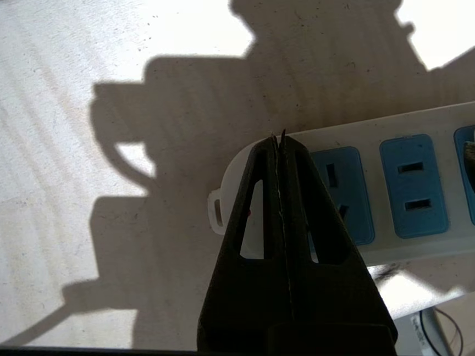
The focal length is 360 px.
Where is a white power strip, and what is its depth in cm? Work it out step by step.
Position in the image: (437, 121)
Edges: (409, 112), (434, 255)
Size in the image = sqrt((434 - 409)^2 + (255 - 112)^2) = 145 px
Actual size: about 5.3 cm
Distance from the camera = focal length * actual size / size in the image = 360 * 5.3 / 145 = 13.2 cm
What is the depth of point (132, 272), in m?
0.164
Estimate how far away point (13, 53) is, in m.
0.145
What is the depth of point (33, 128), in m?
0.151
